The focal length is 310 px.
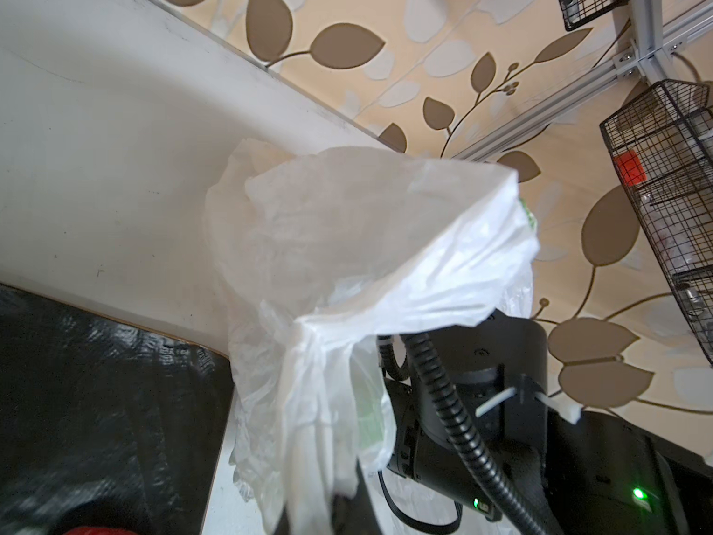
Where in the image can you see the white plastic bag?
(344, 256)

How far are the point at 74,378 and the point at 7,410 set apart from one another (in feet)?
0.107

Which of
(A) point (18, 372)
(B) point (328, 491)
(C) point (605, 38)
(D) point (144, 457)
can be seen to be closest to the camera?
(B) point (328, 491)

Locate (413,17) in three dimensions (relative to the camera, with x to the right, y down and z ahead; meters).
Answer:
(0.081, -0.342, 0.461)

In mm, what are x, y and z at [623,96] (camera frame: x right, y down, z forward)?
(492, -298, 623)

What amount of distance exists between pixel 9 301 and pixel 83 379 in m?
0.063

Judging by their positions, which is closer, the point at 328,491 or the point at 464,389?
the point at 328,491

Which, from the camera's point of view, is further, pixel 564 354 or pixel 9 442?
pixel 564 354

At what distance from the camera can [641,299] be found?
58.4cm

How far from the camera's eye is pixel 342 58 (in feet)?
1.621

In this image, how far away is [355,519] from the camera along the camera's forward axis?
0.061 metres

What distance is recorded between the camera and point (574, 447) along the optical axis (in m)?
0.184

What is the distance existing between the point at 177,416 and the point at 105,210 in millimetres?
169

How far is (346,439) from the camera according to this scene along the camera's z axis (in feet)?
0.267

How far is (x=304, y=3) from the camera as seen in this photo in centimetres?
41.0

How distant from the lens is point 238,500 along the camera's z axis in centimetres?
25.8

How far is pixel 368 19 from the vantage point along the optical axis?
448 mm

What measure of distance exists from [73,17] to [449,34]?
0.484 m
